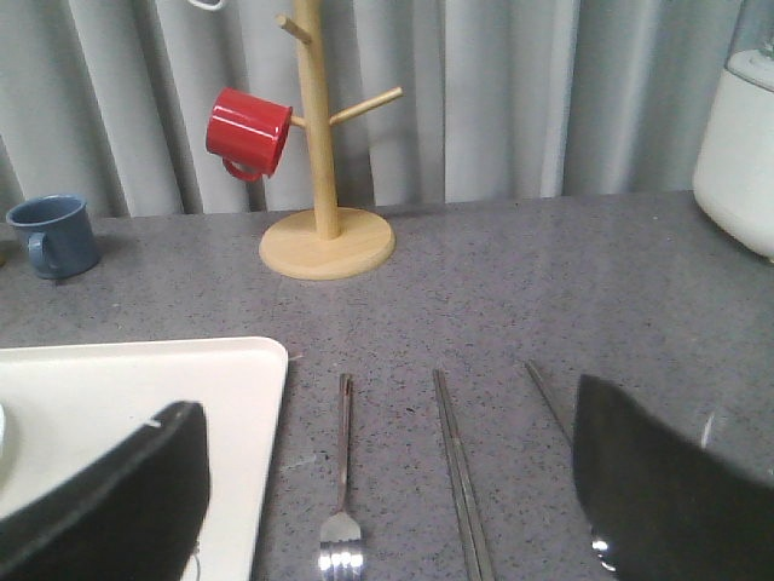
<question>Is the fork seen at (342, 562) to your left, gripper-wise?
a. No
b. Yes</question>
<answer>b.</answer>
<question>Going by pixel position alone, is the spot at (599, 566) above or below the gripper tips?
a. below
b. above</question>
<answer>a.</answer>
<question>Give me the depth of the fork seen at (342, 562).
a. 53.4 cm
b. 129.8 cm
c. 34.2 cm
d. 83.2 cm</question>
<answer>c.</answer>
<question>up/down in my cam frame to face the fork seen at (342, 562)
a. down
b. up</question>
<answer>a.</answer>
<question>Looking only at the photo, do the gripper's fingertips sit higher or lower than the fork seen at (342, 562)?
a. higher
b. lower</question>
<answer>a.</answer>
